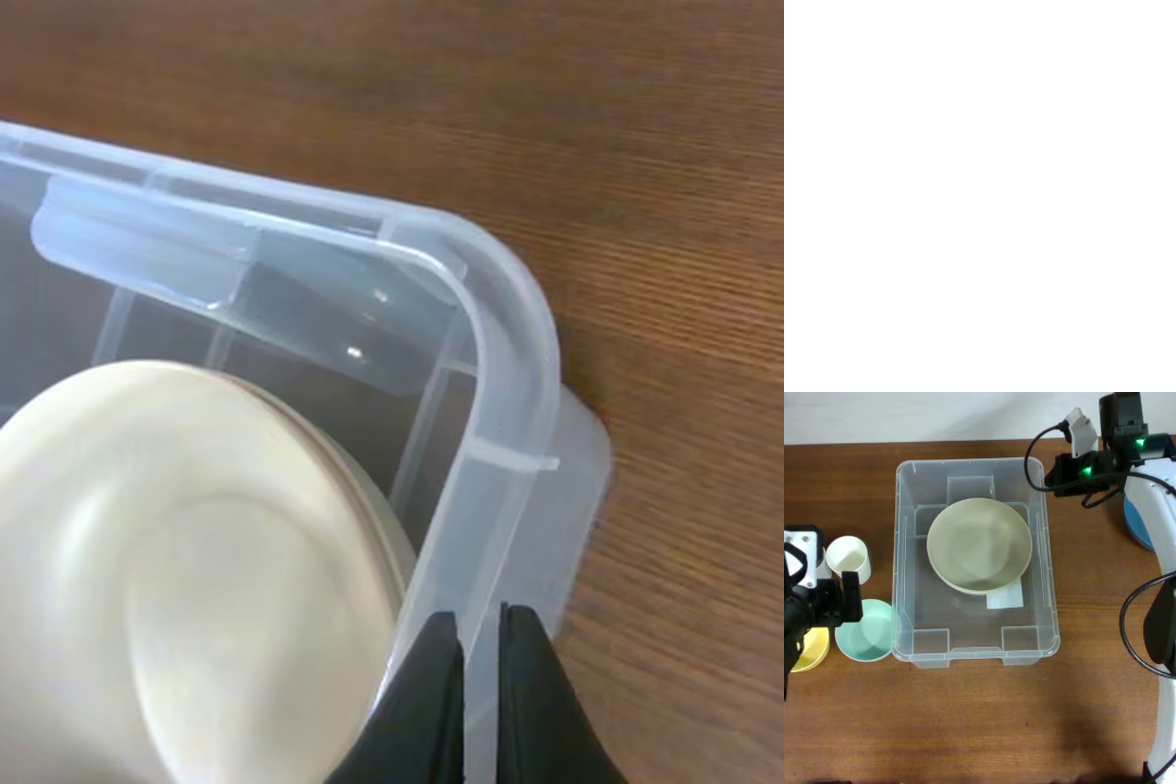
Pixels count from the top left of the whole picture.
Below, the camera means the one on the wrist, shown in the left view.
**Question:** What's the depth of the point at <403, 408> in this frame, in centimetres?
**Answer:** I'd estimate 26.0 centimetres.

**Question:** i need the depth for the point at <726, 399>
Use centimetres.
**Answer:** It's 20.7 centimetres away.

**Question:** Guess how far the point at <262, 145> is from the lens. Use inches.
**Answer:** About 12.5 inches from the camera.

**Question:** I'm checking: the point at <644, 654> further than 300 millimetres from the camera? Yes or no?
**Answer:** no

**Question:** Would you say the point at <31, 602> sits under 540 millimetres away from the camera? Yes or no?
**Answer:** yes

